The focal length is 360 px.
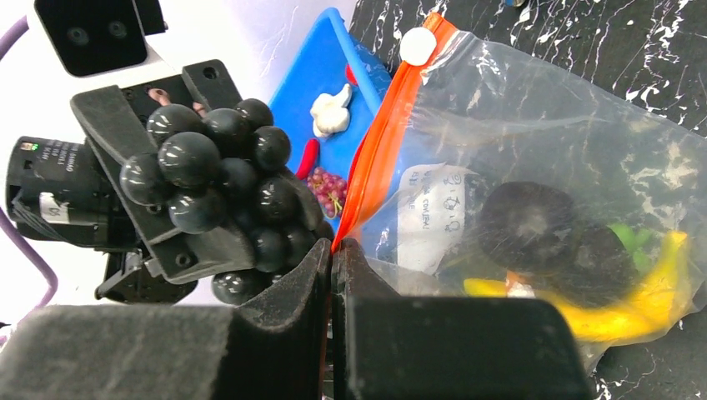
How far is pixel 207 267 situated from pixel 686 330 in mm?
336

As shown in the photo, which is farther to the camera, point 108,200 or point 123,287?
point 123,287

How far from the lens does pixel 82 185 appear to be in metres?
0.226

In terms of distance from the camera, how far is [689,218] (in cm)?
26.6

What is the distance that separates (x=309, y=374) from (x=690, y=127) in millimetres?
359

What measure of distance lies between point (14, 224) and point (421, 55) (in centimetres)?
27.6

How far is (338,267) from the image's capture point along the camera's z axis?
0.366 feet

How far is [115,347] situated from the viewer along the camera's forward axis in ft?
0.102

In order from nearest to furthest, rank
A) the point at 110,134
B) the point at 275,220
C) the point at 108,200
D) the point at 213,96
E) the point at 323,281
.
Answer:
the point at 323,281
the point at 275,220
the point at 110,134
the point at 213,96
the point at 108,200

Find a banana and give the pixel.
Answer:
(634, 309)

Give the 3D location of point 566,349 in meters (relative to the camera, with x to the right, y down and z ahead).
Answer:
(0.018, 0.013, 0.031)

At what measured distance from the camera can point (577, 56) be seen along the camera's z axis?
36.8cm

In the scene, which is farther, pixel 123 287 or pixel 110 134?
pixel 123 287

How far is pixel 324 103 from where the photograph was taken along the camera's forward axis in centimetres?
67.3

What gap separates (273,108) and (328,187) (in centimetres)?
19.2

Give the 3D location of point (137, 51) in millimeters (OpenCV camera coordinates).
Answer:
(-120, -85, 198)

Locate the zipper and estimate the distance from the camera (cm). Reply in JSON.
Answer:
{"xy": [378, 142], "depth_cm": 13.3}

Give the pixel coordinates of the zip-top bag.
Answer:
(543,134)

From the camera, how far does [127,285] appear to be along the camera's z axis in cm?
28.3

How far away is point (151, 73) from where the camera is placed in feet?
0.656
